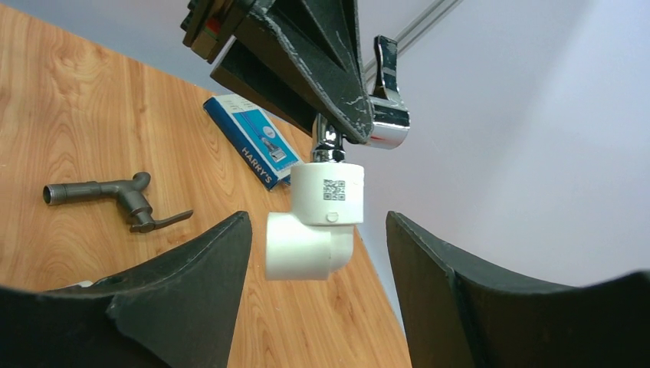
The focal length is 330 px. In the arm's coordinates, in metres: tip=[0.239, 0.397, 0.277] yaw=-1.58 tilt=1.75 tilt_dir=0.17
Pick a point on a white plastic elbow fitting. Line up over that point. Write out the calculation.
White plastic elbow fitting: at (325, 196)
Spot straight below the gripper: (305, 224)
Offset right in the picture ≈ 0.001 m
Offset up in the picture ≈ 0.009 m
Picture right, in the arm's axes = (cos(yaw), sin(yaw)) = (cos(-1.58), sin(-1.58)) = (-0.009, -1.000)
Picture up, in the arm's axes = (-sin(yaw), cos(yaw)) = (1.000, -0.009)
Move = offset right · picture right + offset up · picture up = 0.001 · (-0.009, -1.000) + 0.009 · (1.000, -0.009) = (0.009, -0.001) m
Target = tip + move = (0.239, 0.397) + (0.009, -0.001) = (0.248, 0.396) m
Distance to move = √(0.009² + (-0.001)²) = 0.009 m
Lined up already (within 0.02 m)? 0.009 < 0.02, so yes
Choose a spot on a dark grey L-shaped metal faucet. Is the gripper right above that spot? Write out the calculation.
Dark grey L-shaped metal faucet: at (106, 192)
Spot straight below the gripper: (305, 224)
Offset right in the picture ≈ -0.086 m
Offset up in the picture ≈ 0.166 m
Picture right, in the arm's axes = (cos(yaw), sin(yaw)) = (cos(-1.58), sin(-1.58)) = (-0.009, -1.000)
Picture up, in the arm's axes = (-sin(yaw), cos(yaw)) = (1.000, -0.009)
Move = offset right · picture right + offset up · picture up = -0.086 · (-0.009, -1.000) + 0.166 · (1.000, -0.009) = (0.167, 0.085) m
Target = tip + move = (0.239, 0.397) + (0.167, 0.085) = (0.406, 0.482) m
Distance to move = √(0.167² + 0.085²) = 0.187 m
Lined up (within 0.02 m)? 0.187 ≥ 0.02, so no
